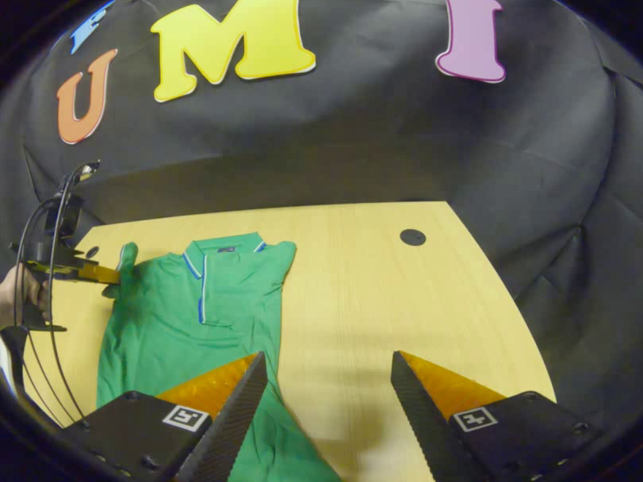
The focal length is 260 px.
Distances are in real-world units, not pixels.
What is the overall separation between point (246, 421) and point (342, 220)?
0.500 meters

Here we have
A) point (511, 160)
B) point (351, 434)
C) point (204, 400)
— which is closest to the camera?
point (204, 400)

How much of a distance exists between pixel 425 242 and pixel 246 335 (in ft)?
1.256

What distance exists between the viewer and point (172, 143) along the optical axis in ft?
1.453

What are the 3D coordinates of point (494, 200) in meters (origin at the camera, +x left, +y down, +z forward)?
(-0.417, -0.116, 0.508)

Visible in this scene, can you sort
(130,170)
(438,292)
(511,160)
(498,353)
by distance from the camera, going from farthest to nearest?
(130,170), (511,160), (438,292), (498,353)

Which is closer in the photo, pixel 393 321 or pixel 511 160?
pixel 393 321

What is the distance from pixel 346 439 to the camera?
7.97 inches

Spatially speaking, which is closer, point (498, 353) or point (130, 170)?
point (498, 353)

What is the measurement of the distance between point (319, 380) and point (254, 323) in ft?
0.427

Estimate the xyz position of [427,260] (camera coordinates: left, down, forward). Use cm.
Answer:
(-19.6, 4.0, 44.0)

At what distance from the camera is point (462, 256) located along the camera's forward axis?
0.441 m

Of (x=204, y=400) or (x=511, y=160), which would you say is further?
(x=511, y=160)

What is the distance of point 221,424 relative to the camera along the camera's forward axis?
65mm

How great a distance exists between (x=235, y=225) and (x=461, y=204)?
559mm

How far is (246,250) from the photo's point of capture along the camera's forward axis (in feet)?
1.575

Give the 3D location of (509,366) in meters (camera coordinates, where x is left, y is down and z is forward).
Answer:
(-0.262, 0.199, 0.242)

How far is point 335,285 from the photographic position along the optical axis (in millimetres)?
404

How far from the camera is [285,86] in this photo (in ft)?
1.219

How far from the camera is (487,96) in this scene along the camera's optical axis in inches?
13.39

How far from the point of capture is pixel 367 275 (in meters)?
0.419

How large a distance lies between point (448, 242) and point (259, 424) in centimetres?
48.6

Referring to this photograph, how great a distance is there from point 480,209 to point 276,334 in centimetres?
56.2
